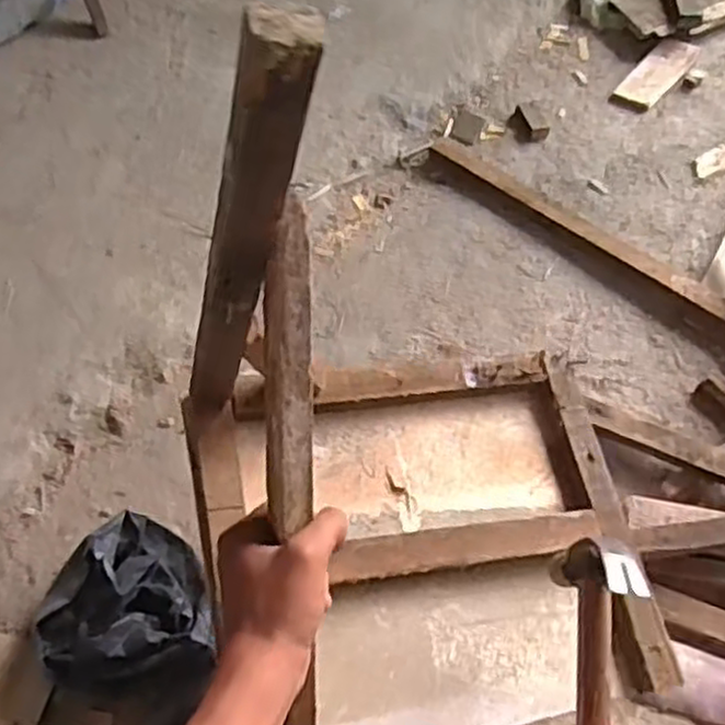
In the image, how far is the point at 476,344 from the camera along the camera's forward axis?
0.985m

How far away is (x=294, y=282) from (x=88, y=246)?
2.304 ft

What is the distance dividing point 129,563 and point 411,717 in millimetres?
360

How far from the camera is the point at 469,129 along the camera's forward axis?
46.51 inches

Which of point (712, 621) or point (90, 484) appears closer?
point (712, 621)

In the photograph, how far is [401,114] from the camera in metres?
1.179

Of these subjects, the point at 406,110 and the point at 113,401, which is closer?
the point at 113,401

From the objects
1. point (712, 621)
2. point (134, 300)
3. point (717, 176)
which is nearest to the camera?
point (712, 621)

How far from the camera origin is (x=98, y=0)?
132.4 centimetres

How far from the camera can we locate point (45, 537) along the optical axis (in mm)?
865

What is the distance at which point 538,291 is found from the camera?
3.335 ft

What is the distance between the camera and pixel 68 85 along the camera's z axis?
124.5cm

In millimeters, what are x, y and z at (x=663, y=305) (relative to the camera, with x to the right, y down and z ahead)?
(374, -72, 988)

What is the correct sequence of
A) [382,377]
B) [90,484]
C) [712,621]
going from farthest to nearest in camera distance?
[90,484]
[712,621]
[382,377]

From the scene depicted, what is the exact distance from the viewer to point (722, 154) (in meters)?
1.126

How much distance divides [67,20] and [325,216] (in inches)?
24.39

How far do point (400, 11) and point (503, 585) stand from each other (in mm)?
1007

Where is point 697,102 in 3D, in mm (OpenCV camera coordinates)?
(508, -395, 1195)

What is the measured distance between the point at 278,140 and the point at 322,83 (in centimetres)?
88.8

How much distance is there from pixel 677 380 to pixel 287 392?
2.123ft

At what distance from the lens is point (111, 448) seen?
3.008 feet

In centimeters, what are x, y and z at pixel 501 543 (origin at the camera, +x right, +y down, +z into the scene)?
(10.7, 14.0, 62.0)

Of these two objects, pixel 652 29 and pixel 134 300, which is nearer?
pixel 134 300
